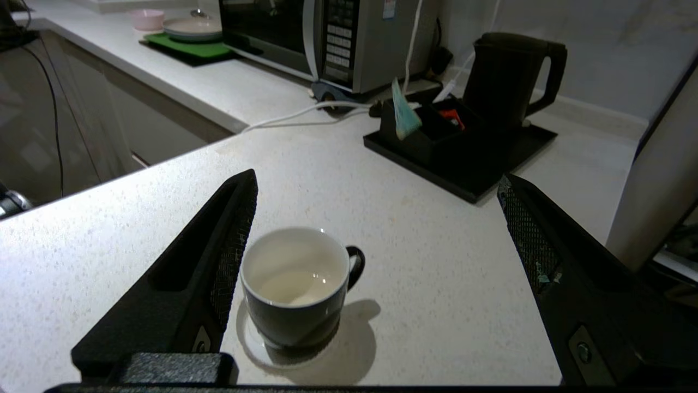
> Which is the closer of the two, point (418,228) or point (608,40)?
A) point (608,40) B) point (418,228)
B
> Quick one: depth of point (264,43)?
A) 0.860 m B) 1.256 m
A
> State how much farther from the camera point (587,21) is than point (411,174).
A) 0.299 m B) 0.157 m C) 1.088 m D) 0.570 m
B
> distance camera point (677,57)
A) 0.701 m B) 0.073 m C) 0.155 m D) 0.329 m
A
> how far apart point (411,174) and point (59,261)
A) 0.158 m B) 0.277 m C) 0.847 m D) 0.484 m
D
